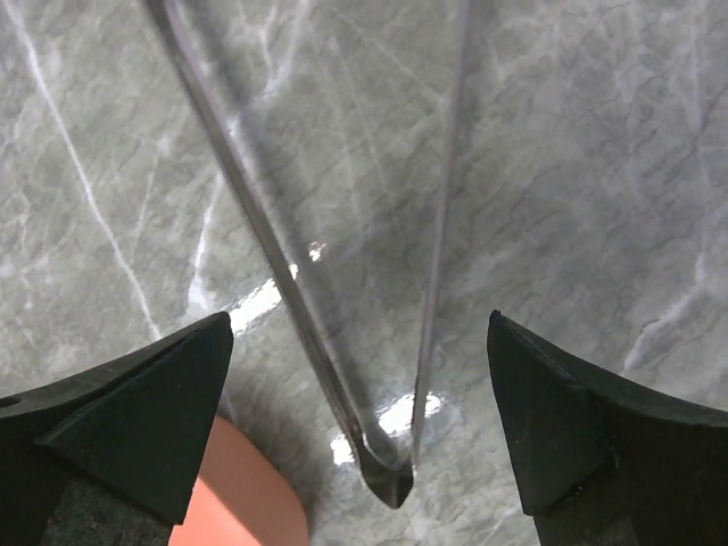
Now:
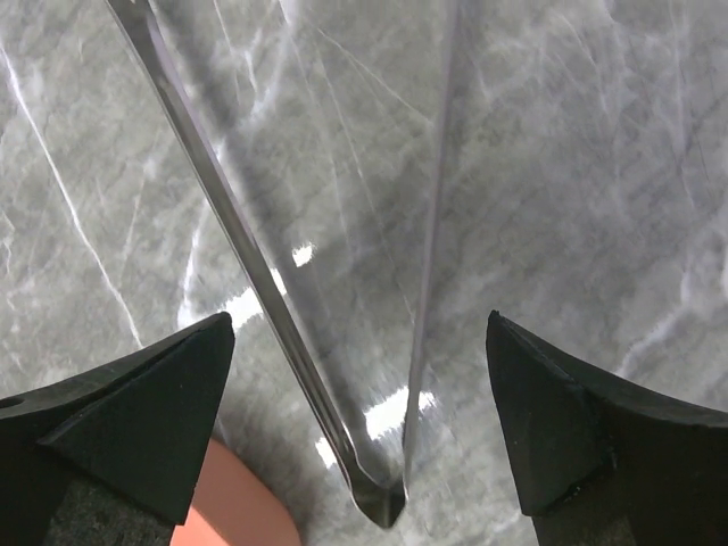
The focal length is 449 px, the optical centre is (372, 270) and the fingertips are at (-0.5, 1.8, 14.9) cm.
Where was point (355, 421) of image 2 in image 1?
[364, 401]
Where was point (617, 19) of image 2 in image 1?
out of view
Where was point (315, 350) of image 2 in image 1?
[325, 329]
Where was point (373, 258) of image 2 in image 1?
[384, 236]
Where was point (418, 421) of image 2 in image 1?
[426, 402]
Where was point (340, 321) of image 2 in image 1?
[350, 300]
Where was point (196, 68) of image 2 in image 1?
[211, 46]
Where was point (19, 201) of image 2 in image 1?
[35, 178]
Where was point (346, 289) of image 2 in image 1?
[356, 267]
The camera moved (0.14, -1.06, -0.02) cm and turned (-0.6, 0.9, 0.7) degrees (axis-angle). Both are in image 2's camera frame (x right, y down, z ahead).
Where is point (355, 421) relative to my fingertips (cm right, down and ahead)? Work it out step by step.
Match in image 1: (364, 401)
Lens distortion: small
With the camera's turn undone = (364, 401) rotated by (0.6, -0.9, -0.7) degrees = (359, 396)
Parallax in y = 396 − 421 = -25 px
Pixels from centre = 396 − 270 = 126 px
Depth = (focal length × move down − pixels from centre × move ahead) / parallax = (449 × (-1.06) − 126 × (-0.02)) / (-25) = (-475.94 − (-2.52)) / (-25) = -473.42 / (-25) = 18.9 cm
Right of the camera = (x − centre x) × depth / focal length = (355 − 372) × 18.9 / 449 = -0.7 cm
Down from the camera = (y − centre y) × depth / focal length = (421 − 270) × 18.9 / 449 = 6.4 cm
Offset = (right, down, depth) − fingertips = (-0.7, 6.4, 18.9) − (-0.5, 1.8, 14.9) = (-0.2, 4.6, 4.0) cm
Would closing now pinch that exact spot? no
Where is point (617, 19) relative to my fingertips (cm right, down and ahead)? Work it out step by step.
Match in image 1: out of view, so can't triangulate
Estimated depth ≈ 15.7 cm
Right of the camera ≈ 8.7 cm
Down from the camera ≈ -8.9 cm
Offset = (right, down, depth) − fingertips = (8.7, -8.9, 15.7) − (-0.5, 1.8, 14.9) = (9.2, -10.7, 0.8) cm
Would closing now pinch that exact spot? no
